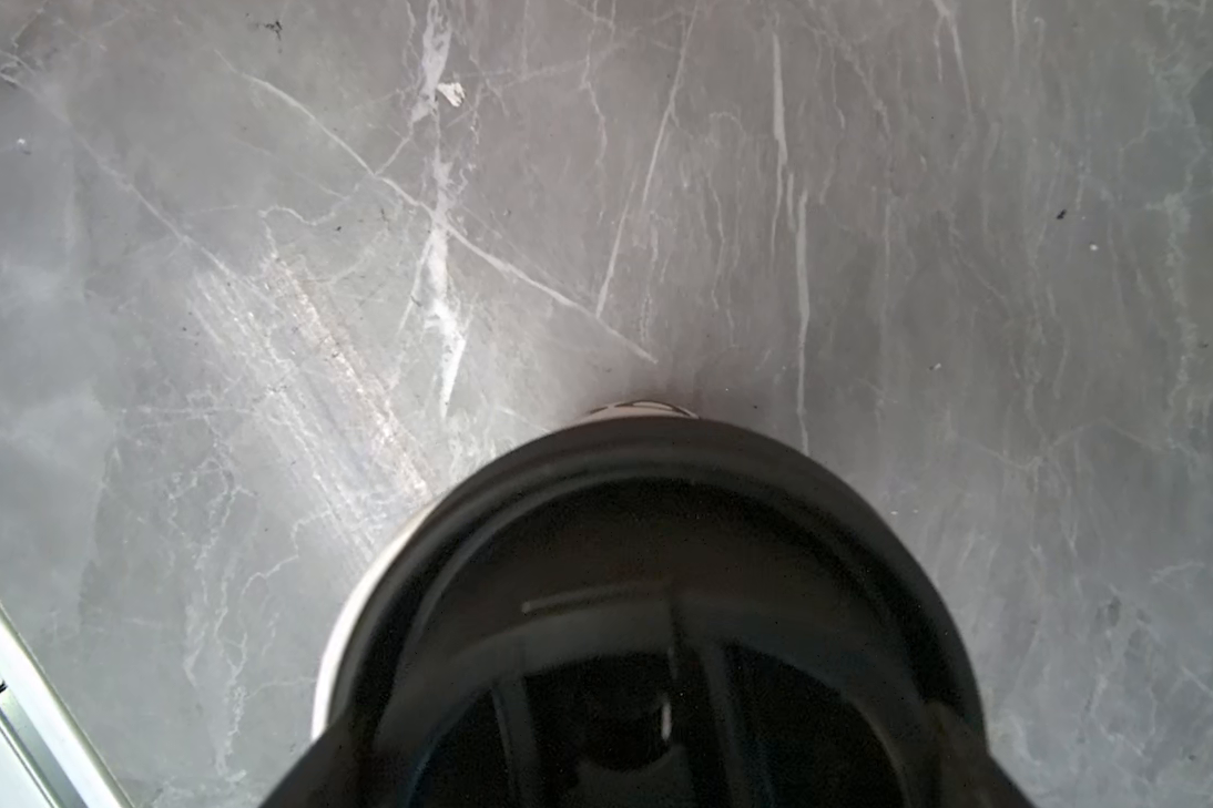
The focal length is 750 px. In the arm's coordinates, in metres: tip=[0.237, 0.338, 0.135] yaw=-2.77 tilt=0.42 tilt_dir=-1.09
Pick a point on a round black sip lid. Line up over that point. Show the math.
Round black sip lid: pixel (645, 586)
Going straight down, the gripper lands at: (639, 745)
Offset right in the image ~ 0.001 m
Offset up in the image ~ 0.024 m
Image right, in the arm's axes = (cos(yaw), sin(yaw)) = (cos(-2.77), sin(-2.77)) = (-0.932, -0.363)
Image up, in the arm's axes = (-sin(yaw), cos(yaw)) = (0.363, -0.932)
Move = offset right * image right + offset up * image up = 0.001 * (-0.932, -0.363) + 0.024 * (0.363, -0.932) = (0.008, -0.023) m
Goal = tip + move = (0.237, 0.338) + (0.008, -0.023) = (0.245, 0.315) m
Distance to move = sqrt(0.008**2 + (-0.023)**2) = 0.024 m
Lined up before the move (within 0.02 m)? 0.024 >= 0.02, so no
